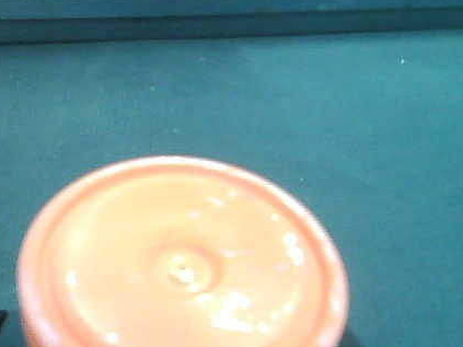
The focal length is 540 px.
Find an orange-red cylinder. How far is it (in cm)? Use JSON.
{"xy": [184, 301], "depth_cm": 8.3}
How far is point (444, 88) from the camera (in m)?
0.81
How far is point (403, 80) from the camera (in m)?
0.83
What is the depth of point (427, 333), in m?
0.46
